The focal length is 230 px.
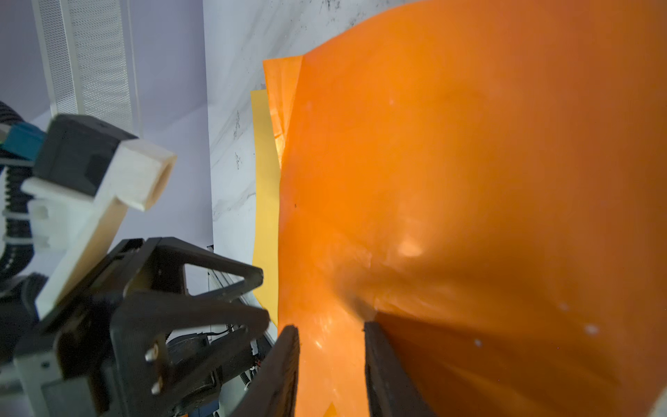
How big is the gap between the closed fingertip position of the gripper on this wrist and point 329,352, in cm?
2.1

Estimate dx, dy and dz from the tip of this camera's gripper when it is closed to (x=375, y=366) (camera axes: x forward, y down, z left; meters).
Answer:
(-0.021, -0.003, -0.014)

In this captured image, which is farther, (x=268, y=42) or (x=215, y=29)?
(x=215, y=29)

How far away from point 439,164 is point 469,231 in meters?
0.021

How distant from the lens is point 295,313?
5.09 inches

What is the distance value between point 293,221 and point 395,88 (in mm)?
77

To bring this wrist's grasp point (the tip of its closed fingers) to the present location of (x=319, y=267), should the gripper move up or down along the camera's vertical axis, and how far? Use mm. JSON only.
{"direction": "up", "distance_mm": 21}

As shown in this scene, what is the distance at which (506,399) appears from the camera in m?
0.069

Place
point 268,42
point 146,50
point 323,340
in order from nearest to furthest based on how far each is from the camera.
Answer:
1. point 323,340
2. point 268,42
3. point 146,50

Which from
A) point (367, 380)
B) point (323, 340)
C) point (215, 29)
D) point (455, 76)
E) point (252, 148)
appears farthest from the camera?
point (215, 29)

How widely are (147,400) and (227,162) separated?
38.0 centimetres

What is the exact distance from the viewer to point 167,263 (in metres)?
0.175

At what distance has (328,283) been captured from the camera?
111 mm

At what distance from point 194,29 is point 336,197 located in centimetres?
60.1

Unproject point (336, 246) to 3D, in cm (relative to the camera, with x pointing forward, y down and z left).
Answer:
(10.7, 1.8, -0.3)

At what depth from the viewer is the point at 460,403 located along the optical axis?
2.93 inches

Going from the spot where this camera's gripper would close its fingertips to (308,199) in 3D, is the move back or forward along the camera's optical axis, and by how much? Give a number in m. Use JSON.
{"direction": "forward", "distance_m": 0.021}

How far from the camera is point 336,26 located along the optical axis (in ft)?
0.655

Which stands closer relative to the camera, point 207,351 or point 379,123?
point 379,123

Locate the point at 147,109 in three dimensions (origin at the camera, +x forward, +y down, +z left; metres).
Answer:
(0.488, -0.183, 0.378)

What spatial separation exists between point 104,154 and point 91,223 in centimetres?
3.1

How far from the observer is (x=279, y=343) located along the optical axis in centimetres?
8.2

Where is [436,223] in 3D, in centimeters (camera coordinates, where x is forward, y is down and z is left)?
(7.6, 0.6, -3.5)

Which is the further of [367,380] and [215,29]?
[215,29]

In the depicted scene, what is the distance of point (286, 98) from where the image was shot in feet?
0.416

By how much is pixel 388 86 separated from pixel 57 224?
0.161m

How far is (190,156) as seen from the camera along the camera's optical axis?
55.6cm
